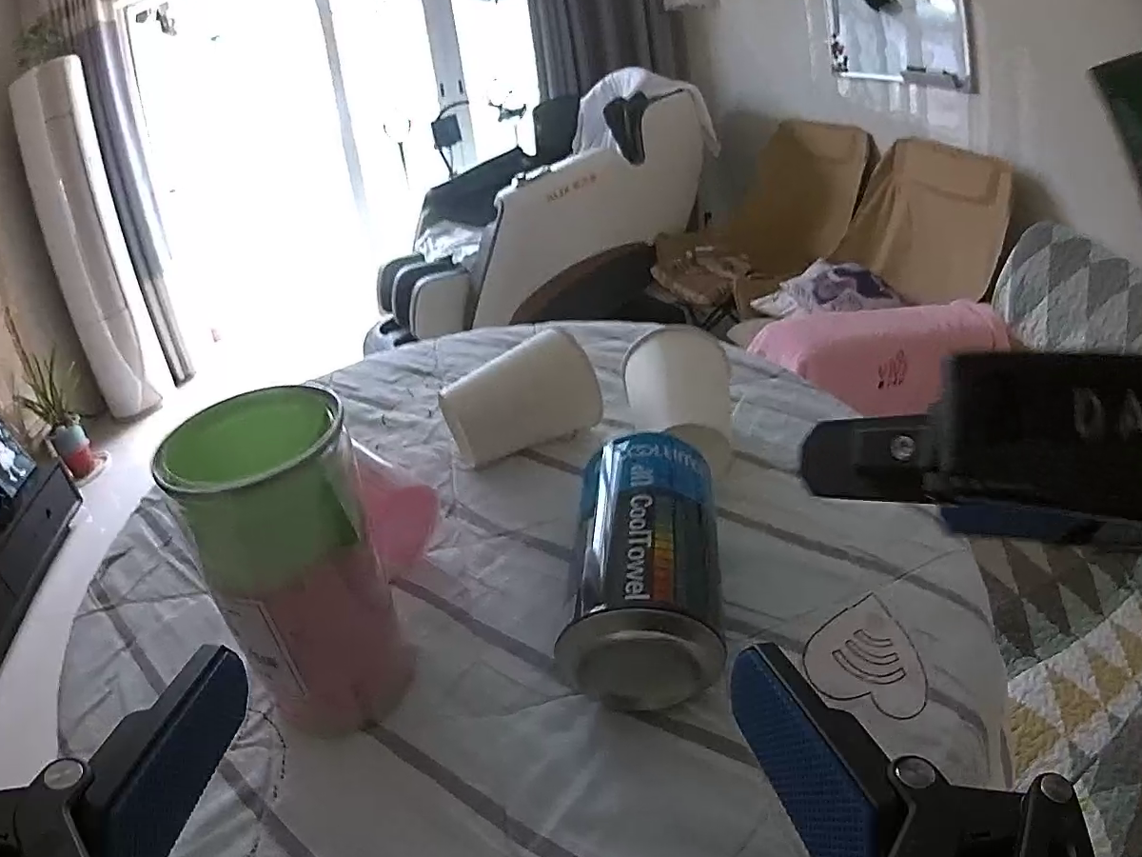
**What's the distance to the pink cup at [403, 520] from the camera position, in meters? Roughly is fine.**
0.28 meters.

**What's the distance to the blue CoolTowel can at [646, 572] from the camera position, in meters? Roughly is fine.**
0.19 meters.

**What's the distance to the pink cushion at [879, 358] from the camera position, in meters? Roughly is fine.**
0.76 meters.

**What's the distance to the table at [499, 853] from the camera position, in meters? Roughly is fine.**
0.17 meters.

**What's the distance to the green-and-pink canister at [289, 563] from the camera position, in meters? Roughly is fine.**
0.17 meters.

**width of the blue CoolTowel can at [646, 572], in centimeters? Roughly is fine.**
5 centimeters.

